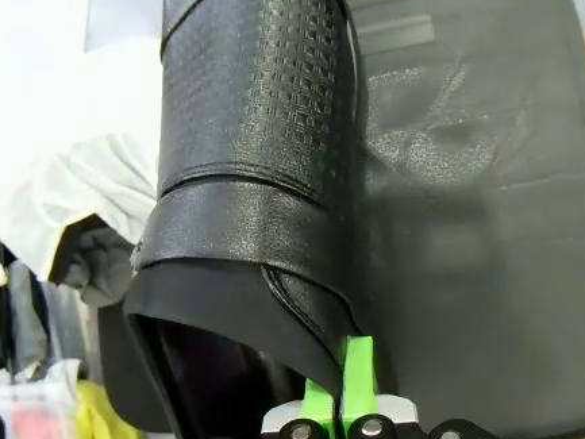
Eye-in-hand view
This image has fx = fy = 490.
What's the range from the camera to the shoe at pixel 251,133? 13 cm, roughly.
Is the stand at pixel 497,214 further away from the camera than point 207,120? Yes.
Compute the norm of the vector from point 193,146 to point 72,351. approx 141 cm
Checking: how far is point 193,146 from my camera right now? Around 14 cm.
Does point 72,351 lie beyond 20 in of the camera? Yes.
